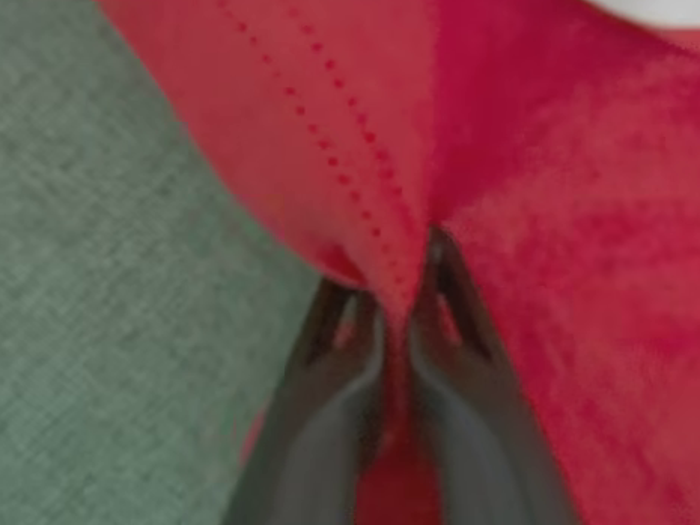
> What distance is point (0, 455) from the camera at? (in inches) Tell me briefly.
Around 4.3 inches.
> What distance is point (103, 409) from the camera at? (in inches) Tell me briefly.
Around 4.3 inches.
> What distance is point (190, 184) from the camera at? (in inches) Tell me briefly.
Around 4.0 inches.
> What distance is point (101, 352) from the camera at? (in inches) Tell me briefly.
Around 4.2 inches.
> What distance is point (539, 205) from the camera at? (in inches) Tell me briefly.
Around 3.9 inches.
> What distance is point (517, 197) from the camera at? (in inches) Tell me briefly.
Around 3.9 inches.
> What's the range from the camera to point (121, 115)? (in inches) Tell me briefly.
Depth: 3.9 inches.
